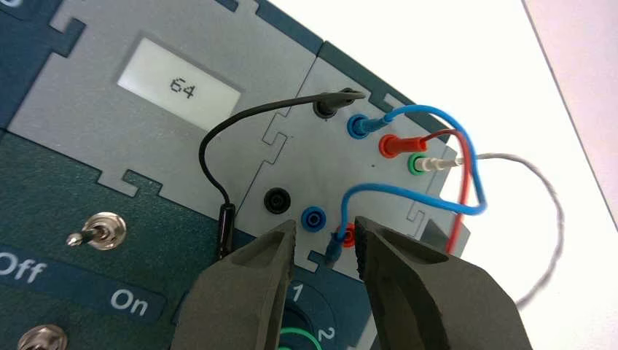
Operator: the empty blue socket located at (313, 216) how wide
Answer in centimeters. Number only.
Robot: 1.4
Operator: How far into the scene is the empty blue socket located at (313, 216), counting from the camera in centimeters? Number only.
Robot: 17.1
